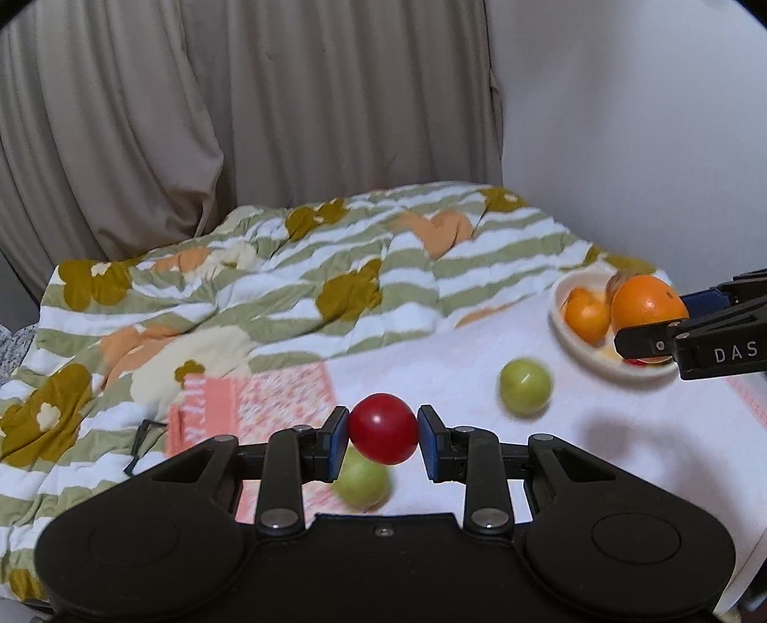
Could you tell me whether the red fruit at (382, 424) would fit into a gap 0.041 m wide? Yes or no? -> yes
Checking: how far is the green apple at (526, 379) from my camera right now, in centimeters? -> 30.9 cm
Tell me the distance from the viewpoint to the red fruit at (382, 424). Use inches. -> 5.6 in
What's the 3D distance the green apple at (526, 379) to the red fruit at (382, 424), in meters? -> 0.211 m
